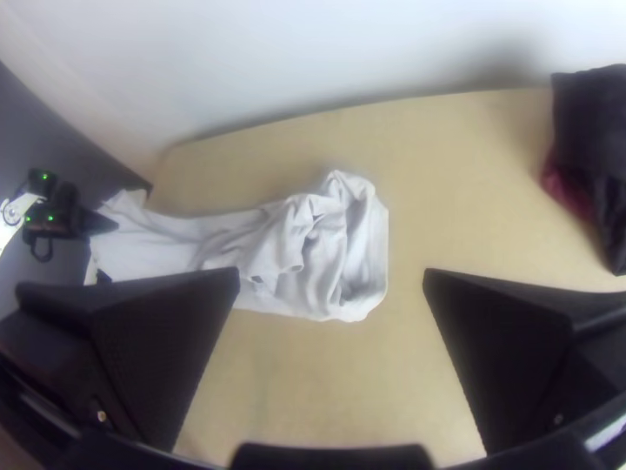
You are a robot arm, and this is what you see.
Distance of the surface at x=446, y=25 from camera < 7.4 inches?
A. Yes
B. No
B.
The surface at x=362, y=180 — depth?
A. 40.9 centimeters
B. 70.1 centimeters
A.
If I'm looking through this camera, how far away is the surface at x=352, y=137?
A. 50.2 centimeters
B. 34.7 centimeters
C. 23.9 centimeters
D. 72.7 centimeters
A.
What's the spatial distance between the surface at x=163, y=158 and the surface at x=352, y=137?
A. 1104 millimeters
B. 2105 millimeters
A.
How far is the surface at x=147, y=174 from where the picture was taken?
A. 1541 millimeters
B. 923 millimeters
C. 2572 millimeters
A.
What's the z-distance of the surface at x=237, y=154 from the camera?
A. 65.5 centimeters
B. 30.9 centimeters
A.
